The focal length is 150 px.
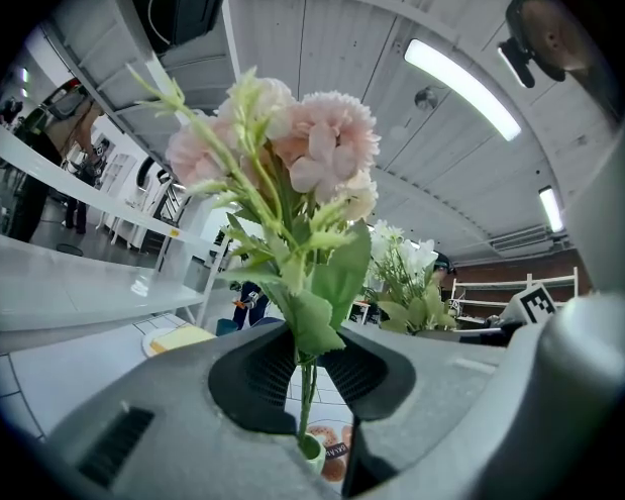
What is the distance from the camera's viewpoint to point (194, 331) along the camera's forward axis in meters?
0.311

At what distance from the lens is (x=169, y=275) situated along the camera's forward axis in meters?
1.137

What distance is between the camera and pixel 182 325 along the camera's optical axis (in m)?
0.344

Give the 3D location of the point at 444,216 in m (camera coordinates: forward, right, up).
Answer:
(2.493, 2.688, 0.658)

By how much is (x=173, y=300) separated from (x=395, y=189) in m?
2.964

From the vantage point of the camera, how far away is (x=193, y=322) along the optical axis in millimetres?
1059

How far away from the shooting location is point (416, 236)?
3.752 metres

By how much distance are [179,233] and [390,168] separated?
2619 mm

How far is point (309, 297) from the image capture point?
0.082 meters

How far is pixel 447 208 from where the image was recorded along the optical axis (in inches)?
91.23

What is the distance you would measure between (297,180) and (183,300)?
1.185 metres

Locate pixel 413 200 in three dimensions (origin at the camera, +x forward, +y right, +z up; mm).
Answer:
(2338, 1788, 864)

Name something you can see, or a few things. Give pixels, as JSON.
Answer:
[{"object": "small green vase", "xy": [311, 451]}, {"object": "stems", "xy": [306, 380]}]

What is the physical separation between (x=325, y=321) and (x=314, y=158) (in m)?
0.094

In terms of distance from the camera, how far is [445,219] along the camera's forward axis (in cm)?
256.8
